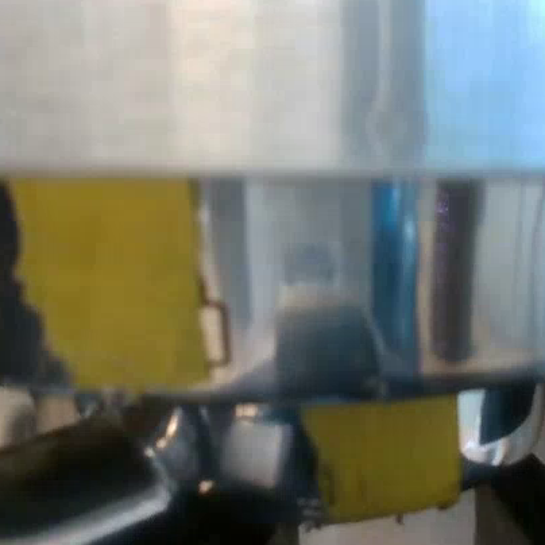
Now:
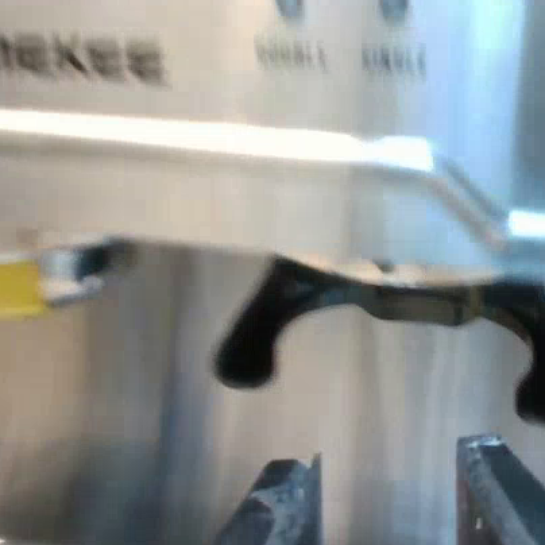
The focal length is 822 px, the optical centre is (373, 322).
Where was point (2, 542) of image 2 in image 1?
out of view
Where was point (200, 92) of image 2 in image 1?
out of view
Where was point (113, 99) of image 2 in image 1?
out of view
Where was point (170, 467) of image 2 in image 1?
out of view
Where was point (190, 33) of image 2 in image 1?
out of view
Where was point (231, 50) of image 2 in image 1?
out of view
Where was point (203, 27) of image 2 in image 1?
out of view
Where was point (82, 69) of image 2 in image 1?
out of view
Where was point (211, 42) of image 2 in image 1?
out of view
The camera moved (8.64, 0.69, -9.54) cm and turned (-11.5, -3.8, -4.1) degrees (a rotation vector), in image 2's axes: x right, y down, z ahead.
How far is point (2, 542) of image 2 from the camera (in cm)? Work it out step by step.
Match in image 1: out of view, so can't triangulate
Depth by eye ≈ 30.5 cm
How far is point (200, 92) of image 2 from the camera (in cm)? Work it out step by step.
Match in image 1: out of view, so can't triangulate
Depth by eye ≈ 11.4 cm
